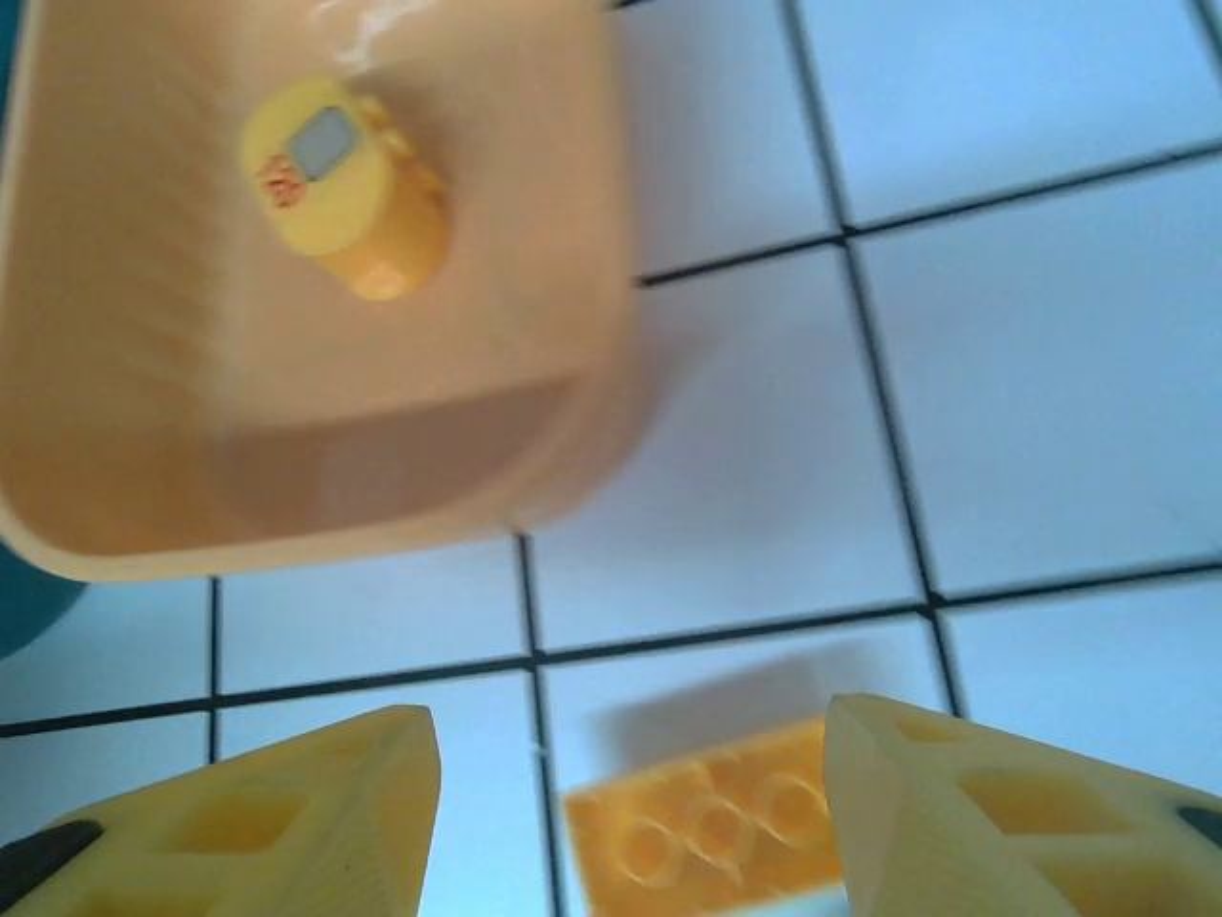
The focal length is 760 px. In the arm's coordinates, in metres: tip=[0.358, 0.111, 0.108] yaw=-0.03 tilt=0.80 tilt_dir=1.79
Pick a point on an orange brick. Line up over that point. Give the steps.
Orange brick: pixel (703, 841)
Spot straight below the gripper: (724, 723)
Offset right in the image ≈ -0.003 m
Offset up in the image ≈ -0.023 m
Image right, in the arm's axes = (cos(yaw), sin(yaw)) = (cos(-0.03), sin(-0.03)) = (1.000, -0.030)
Image up, in the arm's axes = (-sin(yaw), cos(yaw)) = (0.030, 1.000)
Move = offset right · image right + offset up · image up = -0.003 · (1.000, -0.030) + (-0.023) · (0.030, 1.000) = (-0.004, -0.023) m
Goal = tip + move = (0.358, 0.111) + (-0.004, -0.023) = (0.354, 0.088) m
Distance to move = √((-0.004)² + (-0.023)²) = 0.023 m
Lined up already (within 0.02 m)? 0.023 ≥ 0.02, so no
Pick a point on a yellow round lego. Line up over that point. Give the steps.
Yellow round lego: pixel (344, 182)
Spot straight below the gripper: (724, 723)
Offset right in the image ≈ -0.089 m
Offset up in the image ≈ 0.141 m
Image right, in the arm's axes = (cos(yaw), sin(yaw)) = (cos(-0.03), sin(-0.03)) = (1.000, -0.030)
Image up, in the arm's axes = (-sin(yaw), cos(yaw)) = (0.030, 1.000)
Move = offset right · image right + offset up · image up = -0.089 · (1.000, -0.030) + 0.141 · (0.030, 1.000) = (-0.085, 0.144) m
Goal = tip + move = (0.358, 0.111) + (-0.085, 0.144) = (0.273, 0.255) m
Distance to move = √((-0.085)² + 0.144²) = 0.167 m
Lined up already (within 0.02 m)? 0.167 ≥ 0.02, so no
